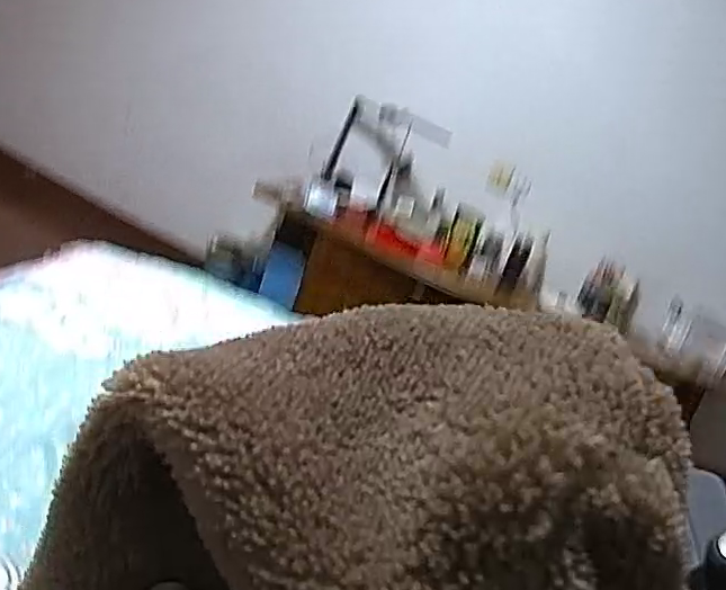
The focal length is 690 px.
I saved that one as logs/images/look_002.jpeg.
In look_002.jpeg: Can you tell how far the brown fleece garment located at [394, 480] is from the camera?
0.07 m
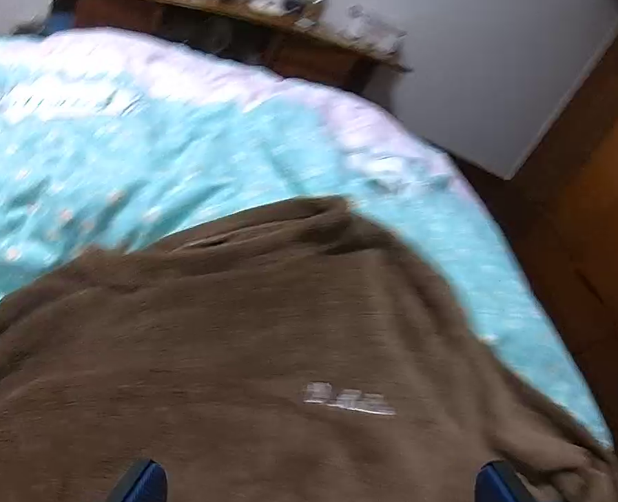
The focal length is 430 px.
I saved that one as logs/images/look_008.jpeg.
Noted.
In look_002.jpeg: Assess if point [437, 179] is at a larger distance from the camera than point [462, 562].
yes
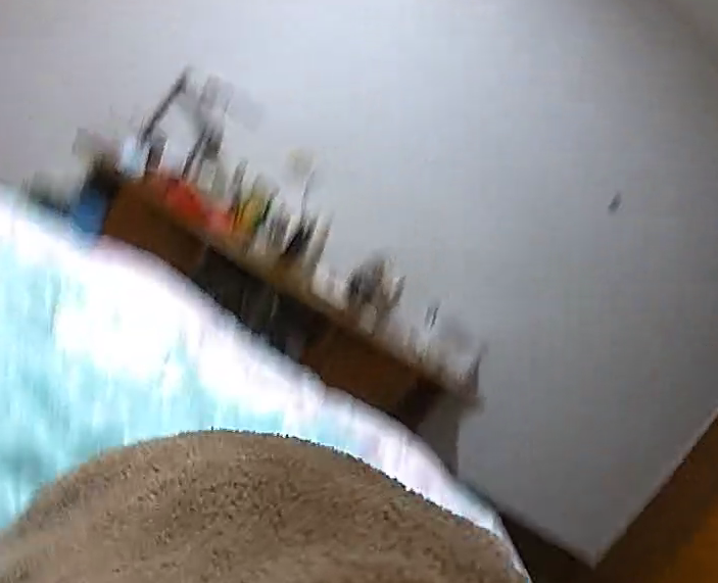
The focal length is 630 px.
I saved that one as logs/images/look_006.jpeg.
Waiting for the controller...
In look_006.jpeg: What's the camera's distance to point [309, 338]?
2.55 m
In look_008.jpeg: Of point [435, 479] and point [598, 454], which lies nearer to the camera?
point [435, 479]
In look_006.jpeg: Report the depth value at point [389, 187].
2.78 m
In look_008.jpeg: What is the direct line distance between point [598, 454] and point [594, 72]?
3.24 m
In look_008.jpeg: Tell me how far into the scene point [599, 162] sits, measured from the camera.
1.82 m
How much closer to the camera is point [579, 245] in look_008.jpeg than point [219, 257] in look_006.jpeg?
0.60 m
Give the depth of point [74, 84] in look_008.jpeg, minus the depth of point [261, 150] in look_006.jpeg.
-2.06 m
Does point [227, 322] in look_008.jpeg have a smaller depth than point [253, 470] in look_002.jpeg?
no
